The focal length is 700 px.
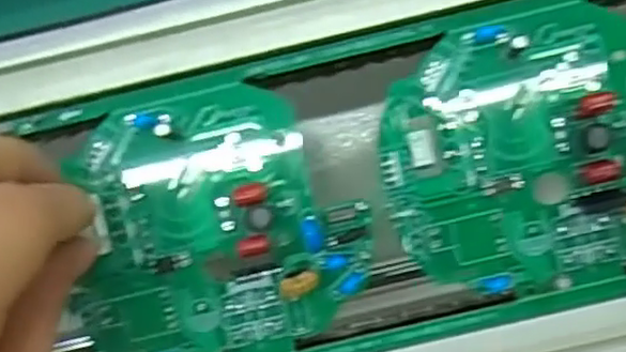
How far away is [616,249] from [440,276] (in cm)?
5.5

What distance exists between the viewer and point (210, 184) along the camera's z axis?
0.716 feet

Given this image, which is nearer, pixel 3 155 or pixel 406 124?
pixel 3 155

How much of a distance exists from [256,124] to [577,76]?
0.098 m

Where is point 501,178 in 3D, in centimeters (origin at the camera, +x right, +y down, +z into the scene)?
(5.8, 0.1, 21.3)

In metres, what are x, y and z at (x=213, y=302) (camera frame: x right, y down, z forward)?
(-0.031, 0.040, 0.219)

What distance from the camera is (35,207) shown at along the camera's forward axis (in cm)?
16.9

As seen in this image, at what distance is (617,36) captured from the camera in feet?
0.689

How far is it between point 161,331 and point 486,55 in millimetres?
132

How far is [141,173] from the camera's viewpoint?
220 mm

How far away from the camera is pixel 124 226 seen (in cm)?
22.1

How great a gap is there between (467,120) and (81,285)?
0.427 ft

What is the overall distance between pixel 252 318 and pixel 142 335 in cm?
3.5

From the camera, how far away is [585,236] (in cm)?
21.2

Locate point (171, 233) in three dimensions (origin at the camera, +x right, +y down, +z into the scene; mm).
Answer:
(-44, 18, 219)

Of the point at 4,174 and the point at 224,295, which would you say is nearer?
the point at 4,174

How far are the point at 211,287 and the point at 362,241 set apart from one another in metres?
0.049

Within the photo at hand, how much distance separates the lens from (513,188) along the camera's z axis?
0.213 metres

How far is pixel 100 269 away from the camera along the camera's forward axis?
0.221 meters

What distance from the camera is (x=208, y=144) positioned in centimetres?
21.9
